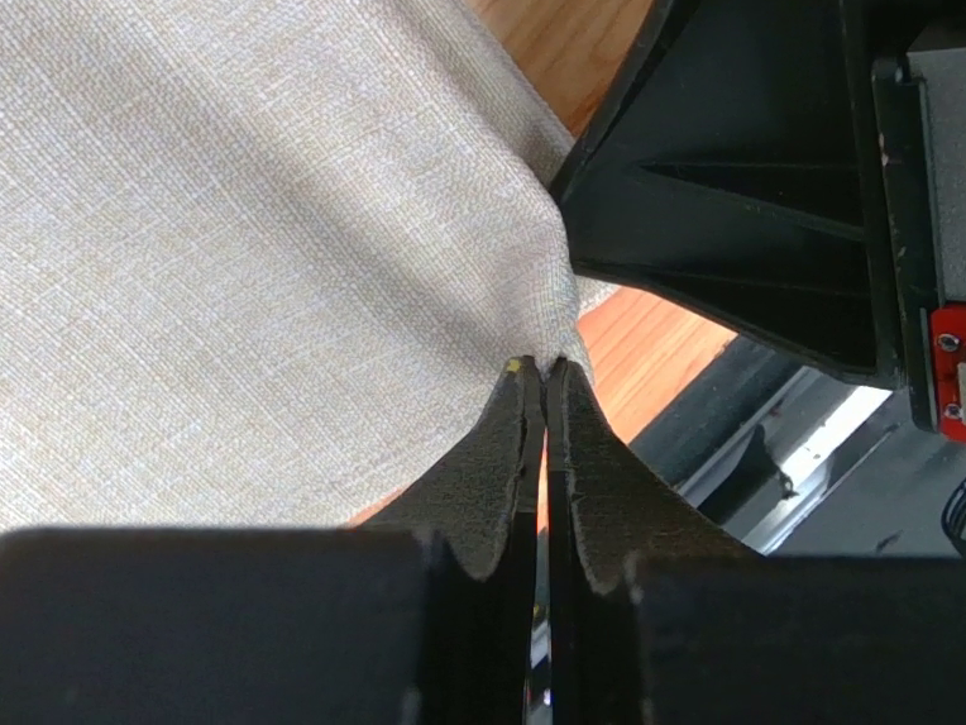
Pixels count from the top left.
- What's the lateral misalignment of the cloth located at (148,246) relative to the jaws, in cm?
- It comes to 7.2 centimetres to the left.
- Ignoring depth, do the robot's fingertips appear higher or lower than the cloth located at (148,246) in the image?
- In the image, the robot's fingertips appear lower than the cloth located at (148,246).
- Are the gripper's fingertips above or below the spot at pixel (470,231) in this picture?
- In the picture, the gripper's fingertips are below the spot at pixel (470,231).
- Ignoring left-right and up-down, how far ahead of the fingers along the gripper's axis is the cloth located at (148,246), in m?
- 0.017 metres ahead.
